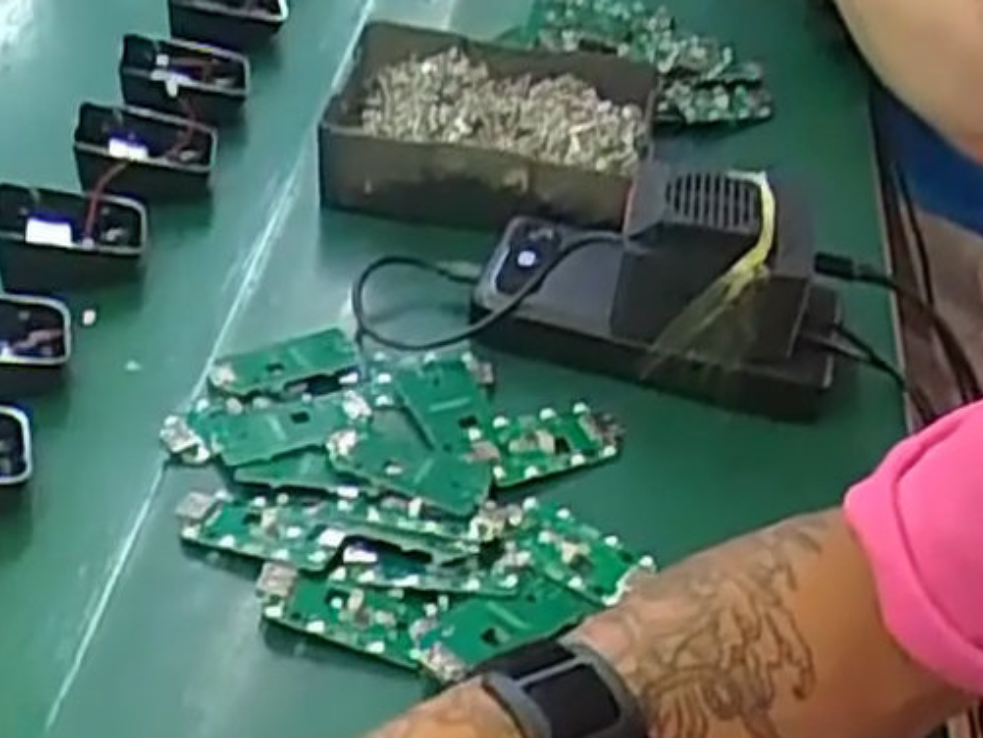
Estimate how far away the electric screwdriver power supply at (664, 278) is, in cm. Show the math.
Endpoints: (497, 246), (816, 287)
Physical span ≈ 13.8 cm
Apparent span = √((816 − 497)² + (287 − 246)²) = 322 px
Focal length ≈ 1400 px
Distance from the camera = focal length × physical span ÷ apparent span = 1400 × 13.8 ÷ 322 = 60.0 cm
